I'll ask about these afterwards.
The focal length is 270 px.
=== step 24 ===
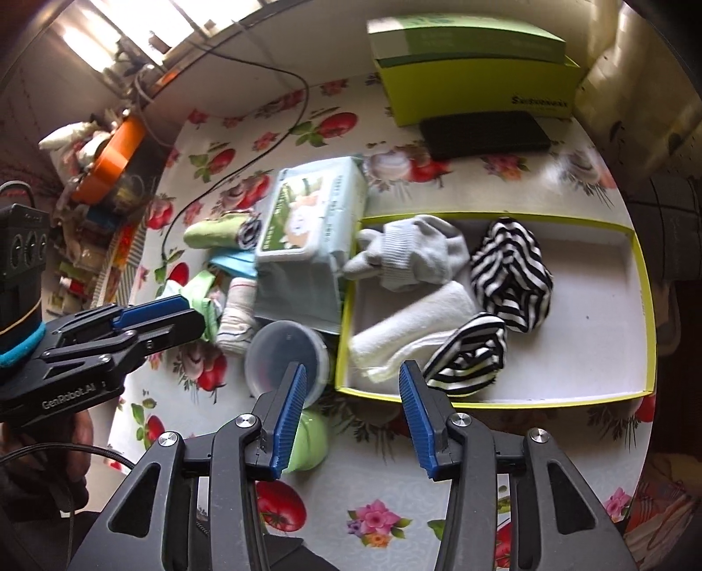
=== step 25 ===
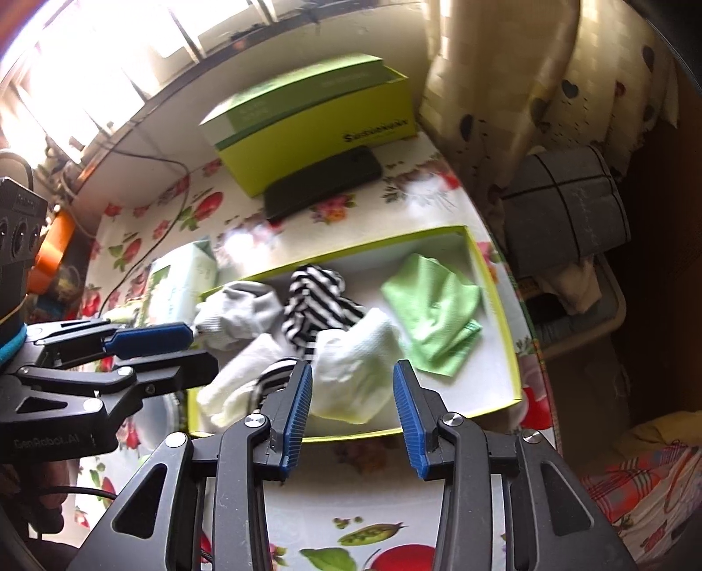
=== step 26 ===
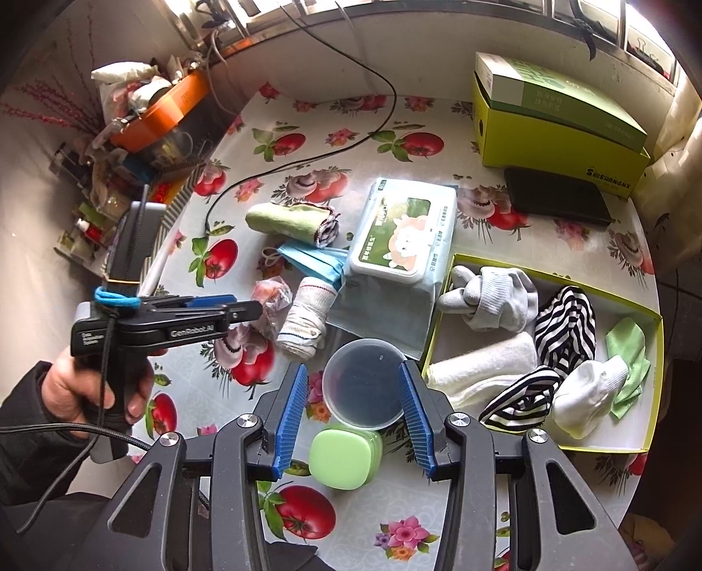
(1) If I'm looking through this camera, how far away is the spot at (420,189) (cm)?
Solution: 24.6 centimetres
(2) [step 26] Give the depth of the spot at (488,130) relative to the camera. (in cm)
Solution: 26.0 centimetres
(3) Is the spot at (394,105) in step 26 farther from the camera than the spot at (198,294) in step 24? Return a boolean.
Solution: True
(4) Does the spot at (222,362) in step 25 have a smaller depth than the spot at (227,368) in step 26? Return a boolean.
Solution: True
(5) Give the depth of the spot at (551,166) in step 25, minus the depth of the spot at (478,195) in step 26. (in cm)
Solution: 8.9 centimetres
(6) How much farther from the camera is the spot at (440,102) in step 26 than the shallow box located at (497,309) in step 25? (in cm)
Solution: 20.8 centimetres
